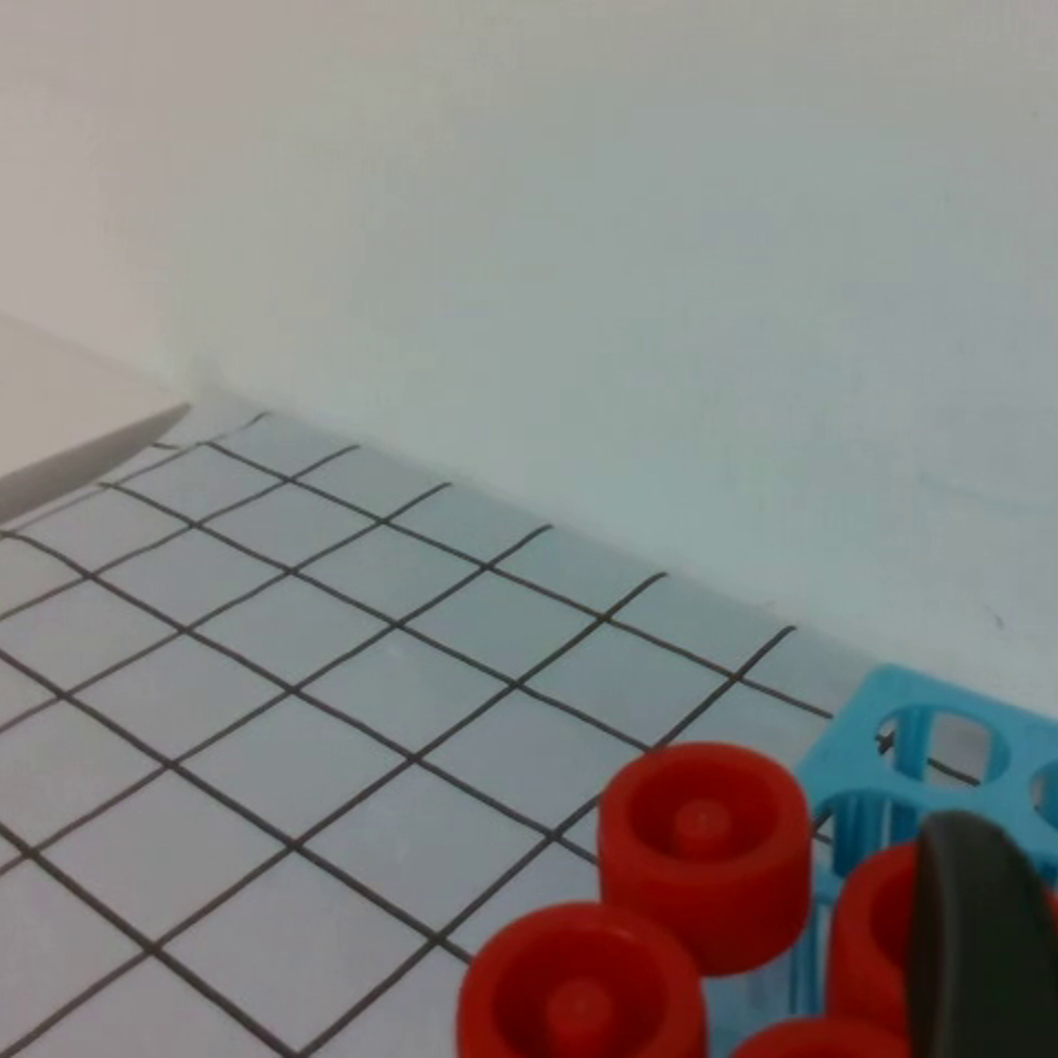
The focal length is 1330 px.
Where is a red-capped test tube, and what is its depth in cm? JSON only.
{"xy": [578, 979], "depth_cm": 16.3}
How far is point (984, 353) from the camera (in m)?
0.325
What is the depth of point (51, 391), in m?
0.561
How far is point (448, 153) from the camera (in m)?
0.404
